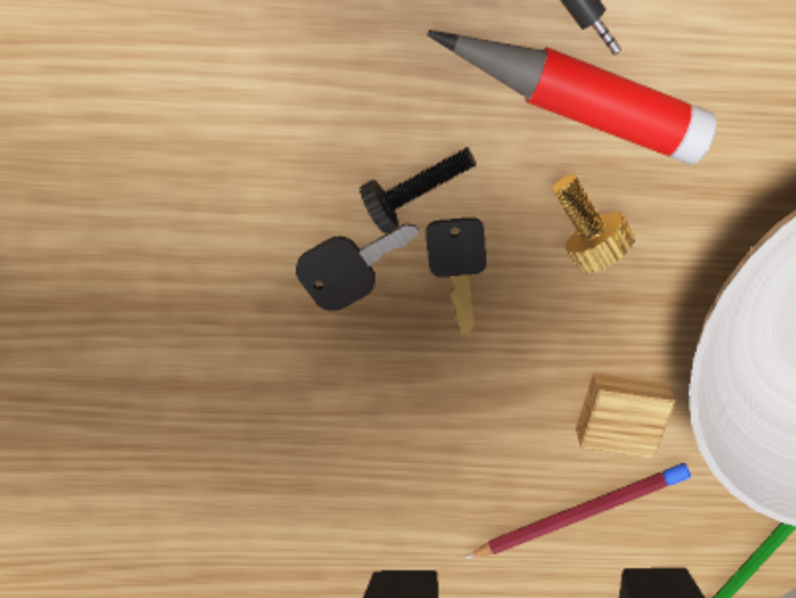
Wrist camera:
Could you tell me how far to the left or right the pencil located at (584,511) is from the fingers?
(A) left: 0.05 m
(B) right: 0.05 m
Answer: B
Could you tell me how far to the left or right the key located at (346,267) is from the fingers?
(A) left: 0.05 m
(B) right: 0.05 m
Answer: A
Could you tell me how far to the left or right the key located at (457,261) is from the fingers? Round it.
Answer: left: 0.01 m
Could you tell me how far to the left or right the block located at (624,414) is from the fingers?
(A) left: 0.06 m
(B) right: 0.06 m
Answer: B
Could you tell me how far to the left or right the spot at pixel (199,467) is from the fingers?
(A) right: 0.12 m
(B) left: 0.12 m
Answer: B
